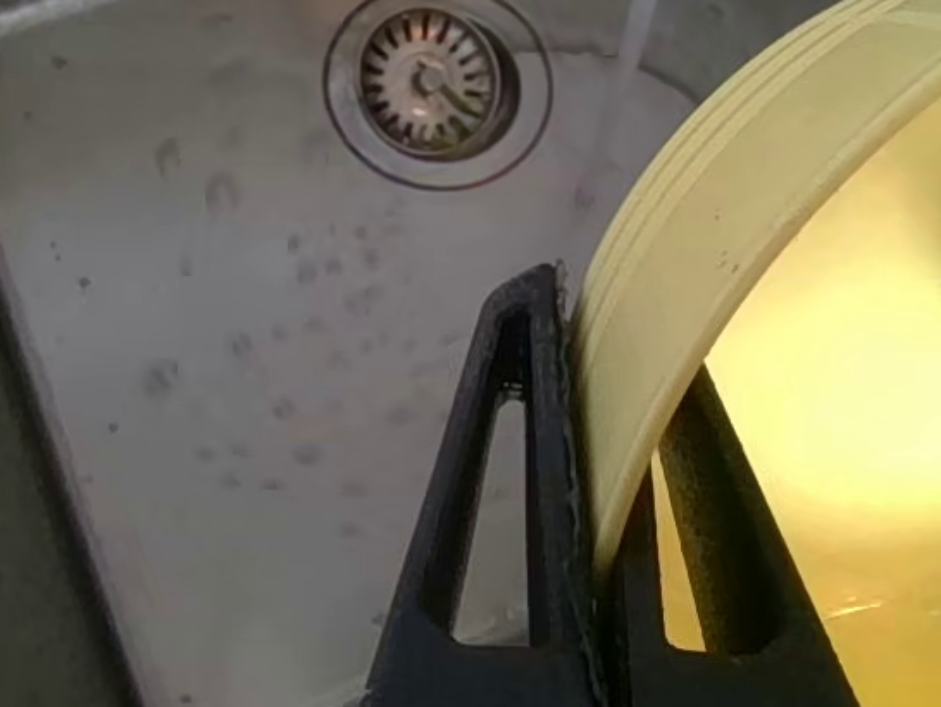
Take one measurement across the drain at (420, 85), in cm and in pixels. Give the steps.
True span ≈ 11.5 cm
Edge pixels: (326, 85), (550, 85)
Apparent span = 550 - 326 = 224 px
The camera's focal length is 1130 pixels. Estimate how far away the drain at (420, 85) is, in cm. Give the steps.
Depth = focal length · true span / apparent span = 1130 · 11.5 / 224 = 58.0 cm
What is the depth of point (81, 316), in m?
0.529
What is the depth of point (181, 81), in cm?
56.3
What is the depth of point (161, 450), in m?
0.517
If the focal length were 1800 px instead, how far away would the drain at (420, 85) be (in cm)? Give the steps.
Depth = focal length · true span / apparent span = 1800 · 11.5 / 224 = 92.4 cm
